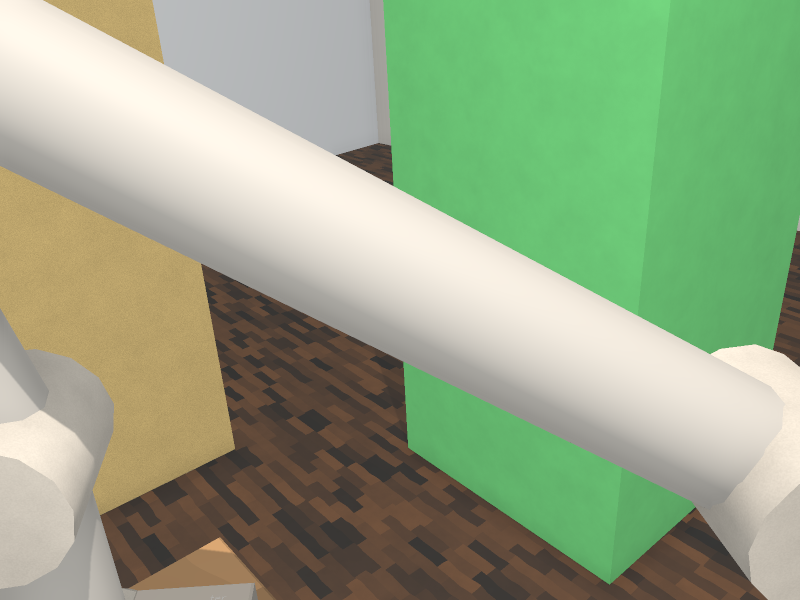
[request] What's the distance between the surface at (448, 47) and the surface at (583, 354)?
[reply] 108.6cm
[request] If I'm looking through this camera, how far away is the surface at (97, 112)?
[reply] 22.2cm
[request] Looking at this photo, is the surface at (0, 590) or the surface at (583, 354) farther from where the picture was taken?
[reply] the surface at (0, 590)
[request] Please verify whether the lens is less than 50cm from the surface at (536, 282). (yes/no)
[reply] yes
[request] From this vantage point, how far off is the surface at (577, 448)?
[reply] 131.8cm
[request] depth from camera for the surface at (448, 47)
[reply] 124.2cm
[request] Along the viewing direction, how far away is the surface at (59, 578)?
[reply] 32.9cm
